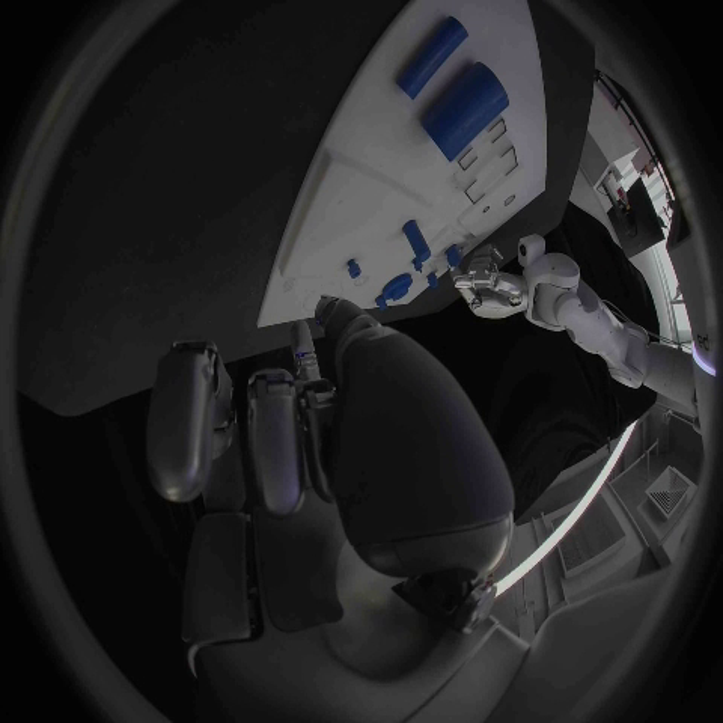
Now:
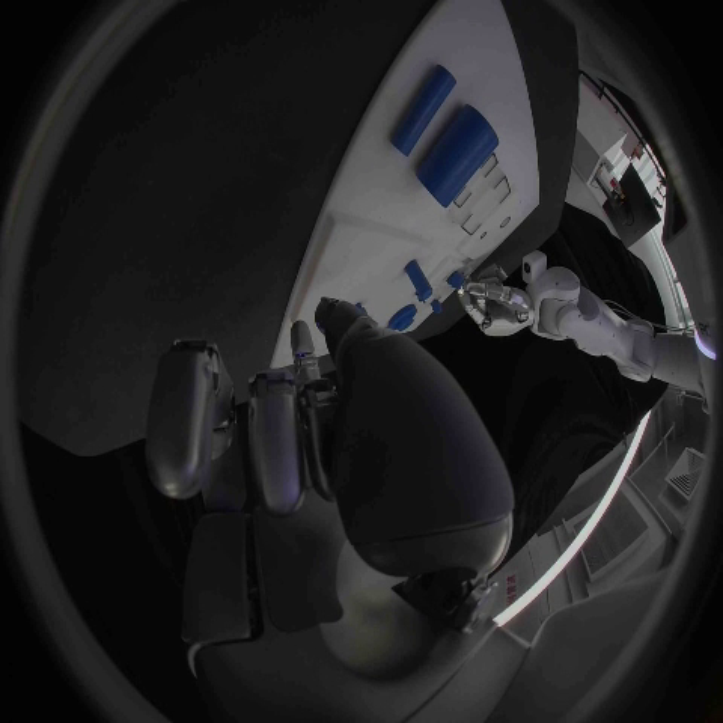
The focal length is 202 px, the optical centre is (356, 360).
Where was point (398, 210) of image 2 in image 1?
[400, 161]
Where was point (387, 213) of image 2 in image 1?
[388, 162]
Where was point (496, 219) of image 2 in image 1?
[500, 193]
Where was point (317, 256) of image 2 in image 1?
[310, 197]
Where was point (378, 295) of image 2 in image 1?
[374, 256]
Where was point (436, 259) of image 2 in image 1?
[436, 226]
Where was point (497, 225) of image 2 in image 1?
[501, 201]
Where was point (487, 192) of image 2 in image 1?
[493, 159]
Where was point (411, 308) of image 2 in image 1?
[407, 277]
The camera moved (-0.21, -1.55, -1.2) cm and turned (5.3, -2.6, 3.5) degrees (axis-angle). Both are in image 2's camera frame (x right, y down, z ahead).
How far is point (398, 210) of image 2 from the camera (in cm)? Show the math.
Same point in image 1: (400, 161)
Lens distortion: too large to triangulate
Estimated depth ≈ 15.6 cm
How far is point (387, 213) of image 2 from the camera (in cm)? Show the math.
Same point in image 1: (388, 162)
Lens distortion: too large to triangulate
Estimated depth ≈ 15.4 cm
